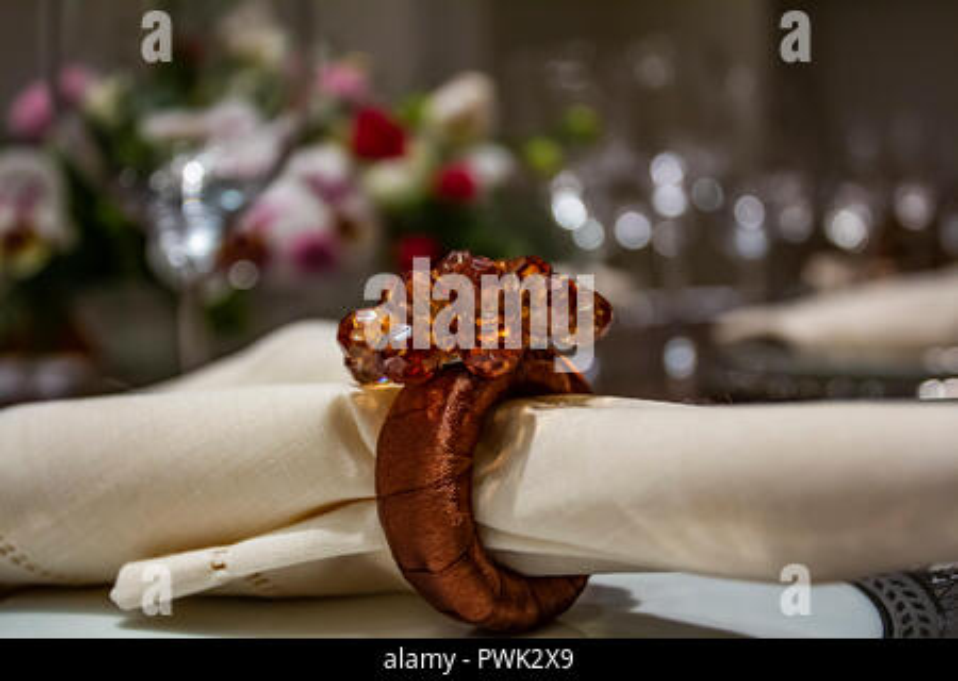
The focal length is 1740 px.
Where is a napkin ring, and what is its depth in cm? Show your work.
Location: (450, 445)
Opposite edges: (446, 258), (467, 620)
Span in the image = √((467 - 446)² + (620 - 258)²) = 363 px
Real span ≈ 6.3 cm
Distance from the camera = focal length × real span / span in the image = 1740 × 6.3 / 363 = 30.2 cm
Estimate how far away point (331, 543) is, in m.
0.320
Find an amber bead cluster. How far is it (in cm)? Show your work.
Location: (446, 352)
Opposite edges: (343, 352), (601, 296)
Span in the image = √((601 - 343)² + (352 - 296)²) = 264 px
Real span ≈ 4.6 cm
Distance from the camera = focal length × real span / span in the image = 1740 × 4.6 / 264 = 30.3 cm
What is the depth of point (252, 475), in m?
0.329
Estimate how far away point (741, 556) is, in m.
0.277
